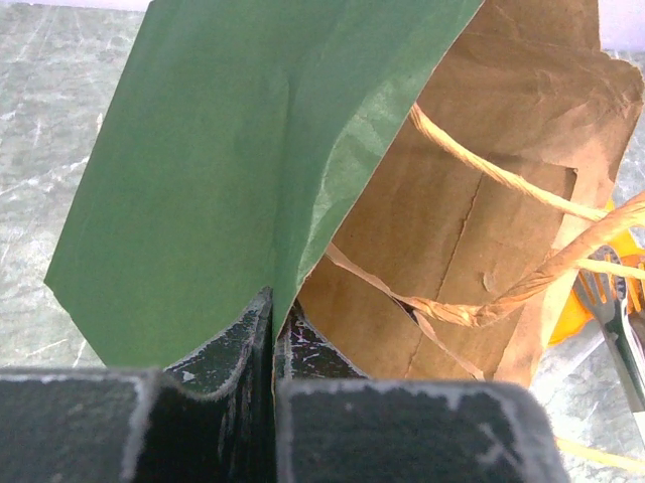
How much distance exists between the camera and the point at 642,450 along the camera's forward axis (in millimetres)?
466

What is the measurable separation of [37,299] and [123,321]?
20.5cm

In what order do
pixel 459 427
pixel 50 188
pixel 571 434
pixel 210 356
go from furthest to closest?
1. pixel 571 434
2. pixel 50 188
3. pixel 210 356
4. pixel 459 427

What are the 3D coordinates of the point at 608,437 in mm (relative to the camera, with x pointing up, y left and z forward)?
(-201, -292, 459)

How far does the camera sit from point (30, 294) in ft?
1.11

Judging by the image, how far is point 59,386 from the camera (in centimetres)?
3.3

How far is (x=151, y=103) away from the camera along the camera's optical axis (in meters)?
0.20

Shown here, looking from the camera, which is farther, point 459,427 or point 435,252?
point 435,252

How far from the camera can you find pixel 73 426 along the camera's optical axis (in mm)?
31

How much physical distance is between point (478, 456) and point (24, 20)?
20.36 inches

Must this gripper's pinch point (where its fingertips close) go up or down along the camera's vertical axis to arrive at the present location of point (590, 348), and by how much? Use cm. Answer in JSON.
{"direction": "down", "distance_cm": 9.7}

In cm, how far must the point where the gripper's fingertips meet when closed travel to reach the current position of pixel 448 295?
9.1

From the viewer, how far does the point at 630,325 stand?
0.41 meters

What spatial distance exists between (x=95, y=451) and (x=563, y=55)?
21.0 centimetres

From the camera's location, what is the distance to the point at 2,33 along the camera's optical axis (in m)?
0.38

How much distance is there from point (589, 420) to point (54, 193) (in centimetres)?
56.1

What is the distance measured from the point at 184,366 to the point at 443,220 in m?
0.15

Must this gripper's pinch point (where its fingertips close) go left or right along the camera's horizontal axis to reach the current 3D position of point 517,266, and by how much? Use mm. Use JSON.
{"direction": "right", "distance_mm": 102}

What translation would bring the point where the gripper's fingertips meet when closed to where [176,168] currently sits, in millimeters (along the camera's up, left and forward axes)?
(51, 49, 41)

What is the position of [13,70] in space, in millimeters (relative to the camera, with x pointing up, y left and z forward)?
(157, 283, 378)

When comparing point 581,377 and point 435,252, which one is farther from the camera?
point 581,377

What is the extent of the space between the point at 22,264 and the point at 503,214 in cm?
35.8

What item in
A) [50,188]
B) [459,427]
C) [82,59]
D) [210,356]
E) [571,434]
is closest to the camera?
[459,427]

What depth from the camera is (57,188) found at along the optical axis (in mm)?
364

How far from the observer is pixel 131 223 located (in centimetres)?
19.5

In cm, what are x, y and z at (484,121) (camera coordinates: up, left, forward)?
(5.0, -6.7, 18.5)

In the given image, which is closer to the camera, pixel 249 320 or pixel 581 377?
pixel 249 320
